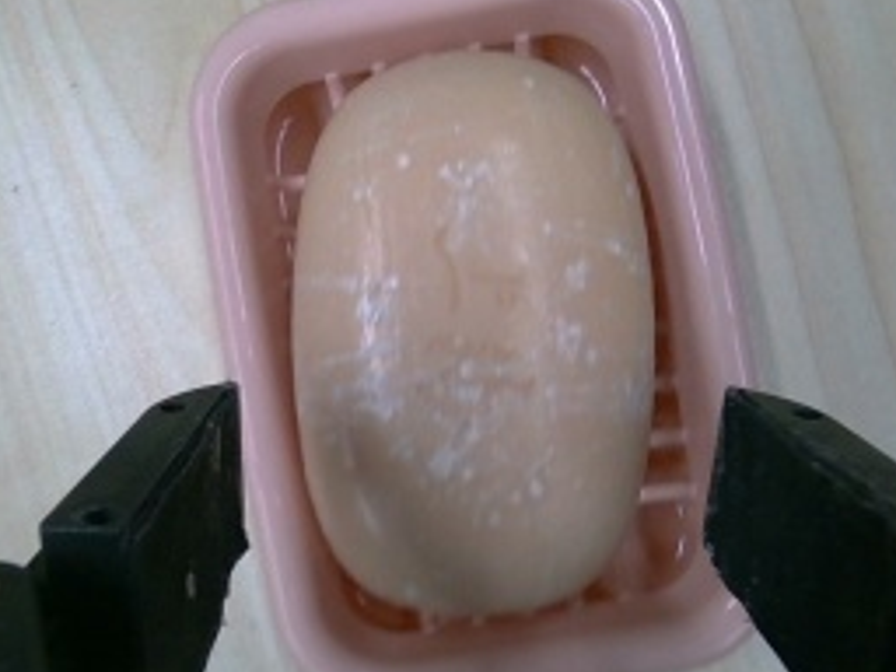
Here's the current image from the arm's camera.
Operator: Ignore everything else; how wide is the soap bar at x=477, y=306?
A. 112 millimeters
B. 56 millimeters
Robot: B
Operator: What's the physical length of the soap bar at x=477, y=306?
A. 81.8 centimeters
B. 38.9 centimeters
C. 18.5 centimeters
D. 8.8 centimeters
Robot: D
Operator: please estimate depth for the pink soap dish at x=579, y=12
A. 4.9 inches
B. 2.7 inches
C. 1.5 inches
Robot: A
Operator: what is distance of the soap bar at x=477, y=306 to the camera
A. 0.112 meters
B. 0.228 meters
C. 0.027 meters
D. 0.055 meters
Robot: A
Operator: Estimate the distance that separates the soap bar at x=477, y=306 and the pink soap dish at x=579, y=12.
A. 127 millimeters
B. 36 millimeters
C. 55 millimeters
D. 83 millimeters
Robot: C
